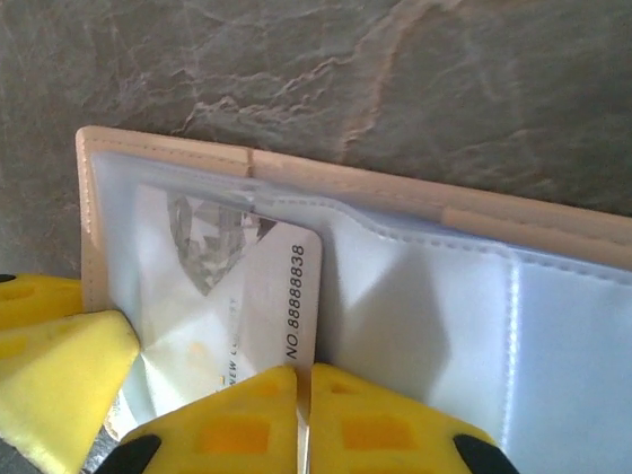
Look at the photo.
1. Which sits further from the lens, the pale credit card located at x=268, y=282 or the spot at x=73, y=321?
Probably the spot at x=73, y=321.
2. How far is the spot at x=389, y=330 from me, looking through this camera (metres)?
It's roughly 0.08 meters from the lens.
3. Find the distance between the spot at x=115, y=15 and the camera. (in metres)
The camera is 0.11 meters from the spot at x=115, y=15.
4. Kindly provide the distance between the spot at x=115, y=15 and the pale credit card located at x=268, y=282. (in metres)
They're about 0.08 meters apart.
5. I'm checking: the spot at x=125, y=343 further than 0.08 meters from the camera?
Yes.
6. distance from camera to the spot at x=298, y=20 (metres)?
Close to 0.08 meters.
7. the depth at the spot at x=290, y=149 (metres)?
Roughly 0.09 meters.
